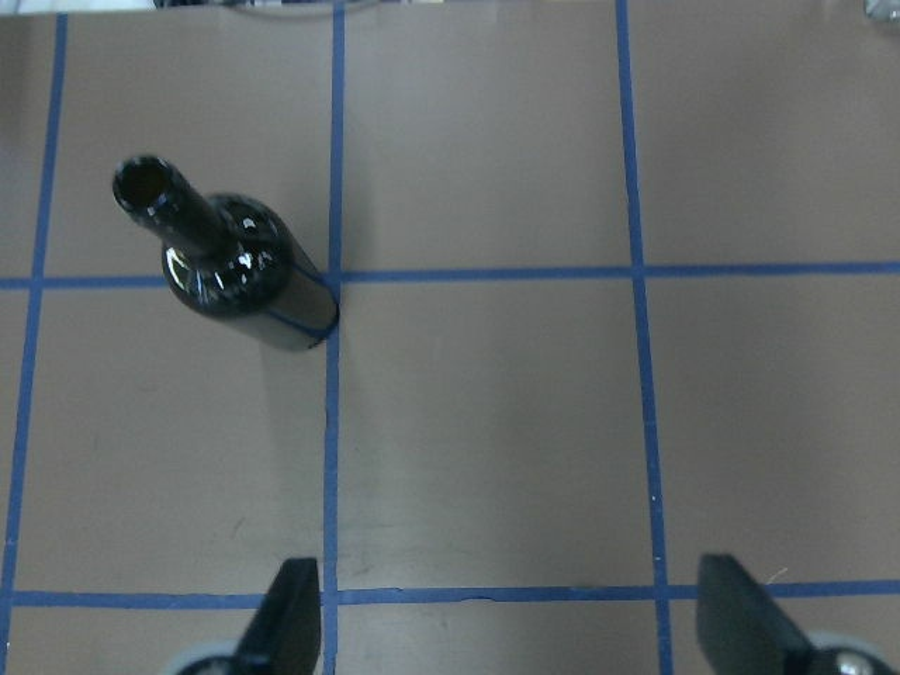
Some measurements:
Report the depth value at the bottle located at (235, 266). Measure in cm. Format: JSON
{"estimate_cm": 34.7}
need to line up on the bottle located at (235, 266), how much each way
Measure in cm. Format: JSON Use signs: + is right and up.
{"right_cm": -13.0, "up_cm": 7.5}
